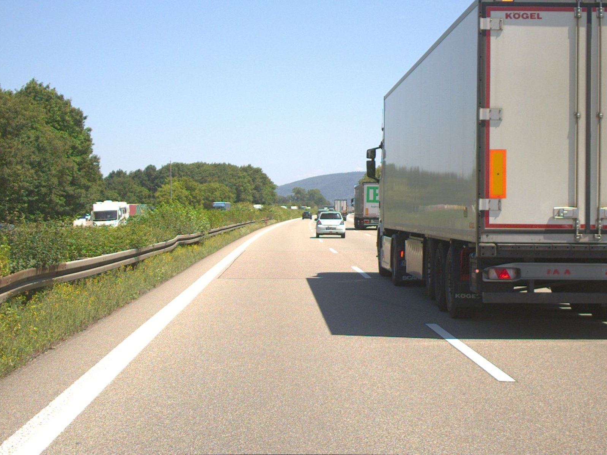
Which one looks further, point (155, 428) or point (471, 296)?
point (471, 296)

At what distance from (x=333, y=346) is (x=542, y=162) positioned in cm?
309

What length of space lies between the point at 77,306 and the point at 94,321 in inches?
14.4

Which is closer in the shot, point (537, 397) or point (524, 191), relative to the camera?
point (537, 397)

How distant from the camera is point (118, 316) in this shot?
18.6 metres

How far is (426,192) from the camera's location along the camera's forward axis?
72.8 ft

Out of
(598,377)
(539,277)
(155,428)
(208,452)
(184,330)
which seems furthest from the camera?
(184,330)

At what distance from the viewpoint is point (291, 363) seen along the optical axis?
13.0 metres

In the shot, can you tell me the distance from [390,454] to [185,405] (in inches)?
92.8

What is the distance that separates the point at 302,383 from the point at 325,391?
1.41ft

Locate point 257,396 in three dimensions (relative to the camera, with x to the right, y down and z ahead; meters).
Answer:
(-0.38, 1.38, 10.66)

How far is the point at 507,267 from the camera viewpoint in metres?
14.6

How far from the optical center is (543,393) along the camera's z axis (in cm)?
1105

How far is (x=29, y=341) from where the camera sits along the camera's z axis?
13.3 metres

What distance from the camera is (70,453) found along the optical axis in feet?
26.9

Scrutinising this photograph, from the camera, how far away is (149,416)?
9.67m

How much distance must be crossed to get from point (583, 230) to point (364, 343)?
111 inches

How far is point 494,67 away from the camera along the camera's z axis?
47.8 feet

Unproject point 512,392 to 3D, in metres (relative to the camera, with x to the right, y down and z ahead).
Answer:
(1.77, 1.39, 11.05)

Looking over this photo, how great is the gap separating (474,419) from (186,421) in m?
2.11

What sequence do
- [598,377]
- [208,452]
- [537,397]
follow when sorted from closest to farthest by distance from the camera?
[208,452] < [537,397] < [598,377]

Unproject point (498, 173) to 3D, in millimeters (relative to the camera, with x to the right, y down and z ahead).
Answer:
(2154, -600, 14421)

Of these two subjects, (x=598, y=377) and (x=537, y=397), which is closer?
(x=537, y=397)
